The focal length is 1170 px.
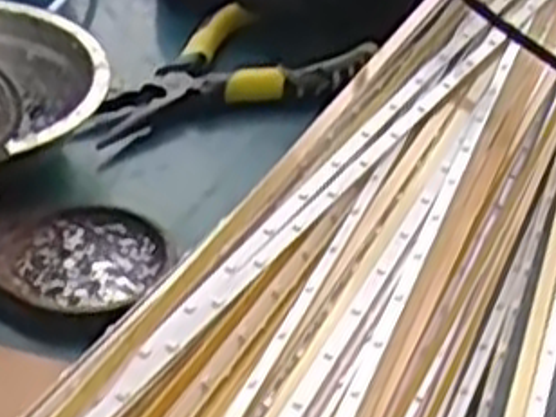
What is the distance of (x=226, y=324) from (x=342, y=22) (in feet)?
0.863

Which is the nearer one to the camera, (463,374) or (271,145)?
(463,374)

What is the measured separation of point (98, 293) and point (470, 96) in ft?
0.694

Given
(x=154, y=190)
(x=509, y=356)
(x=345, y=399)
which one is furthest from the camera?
(x=154, y=190)

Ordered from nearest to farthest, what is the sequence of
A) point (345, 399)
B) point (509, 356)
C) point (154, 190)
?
point (345, 399) → point (509, 356) → point (154, 190)

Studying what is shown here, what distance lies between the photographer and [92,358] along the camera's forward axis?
0.379 metres

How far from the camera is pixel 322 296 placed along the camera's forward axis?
16.13 inches

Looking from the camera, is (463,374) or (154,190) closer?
(463,374)

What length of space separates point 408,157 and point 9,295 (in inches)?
6.70

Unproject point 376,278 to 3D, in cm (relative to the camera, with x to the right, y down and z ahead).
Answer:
(3.5, 2.5, 41.7)

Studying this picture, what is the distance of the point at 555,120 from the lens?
0.522m

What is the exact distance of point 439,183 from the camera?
46.1cm

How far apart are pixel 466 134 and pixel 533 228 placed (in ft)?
0.159

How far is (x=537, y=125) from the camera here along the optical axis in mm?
525

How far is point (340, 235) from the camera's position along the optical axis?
0.437 metres

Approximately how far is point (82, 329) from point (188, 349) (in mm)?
54

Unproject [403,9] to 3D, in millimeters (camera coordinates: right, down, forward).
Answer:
(62, -98, 576)

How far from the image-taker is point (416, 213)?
450 millimetres

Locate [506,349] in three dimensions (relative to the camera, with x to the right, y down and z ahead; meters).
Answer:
(0.081, 0.050, 0.413)

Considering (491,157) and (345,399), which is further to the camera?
(491,157)

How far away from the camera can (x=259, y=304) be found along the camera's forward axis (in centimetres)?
40.5

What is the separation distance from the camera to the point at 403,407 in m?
0.387

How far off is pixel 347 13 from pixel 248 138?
117mm
